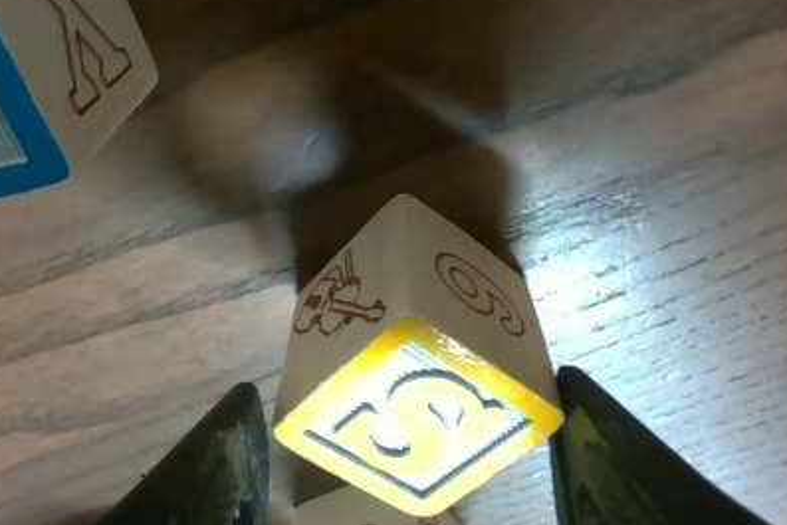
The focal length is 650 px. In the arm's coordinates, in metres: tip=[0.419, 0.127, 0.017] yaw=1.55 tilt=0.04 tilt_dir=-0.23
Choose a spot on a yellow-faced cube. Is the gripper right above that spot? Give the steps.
Yellow-faced cube: pixel (409, 409)
Going straight down, the gripper lands at: (390, 433)
Gap right in the picture ≈ 0.003 m
Gap up in the picture ≈ 0.008 m
Picture right, in the arm's axes = (cos(yaw), sin(yaw)) = (cos(1.55), sin(1.55)) = (0.021, 1.000)
Picture up, in the arm's axes = (-sin(yaw), cos(yaw)) = (-1.000, 0.021)
Move = gap right × picture right + gap up × picture up = 0.003 × (0.021, 1.000) + 0.008 × (-1.000, 0.021) = (-0.008, 0.003) m
Target = tip + move = (0.419, 0.127) + (-0.008, 0.003) = (0.411, 0.130) m
Distance to move = √((-0.008)² + 0.003²) = 0.009 m
Lined up (within 0.02 m)? 0.009 < 0.02, so yes
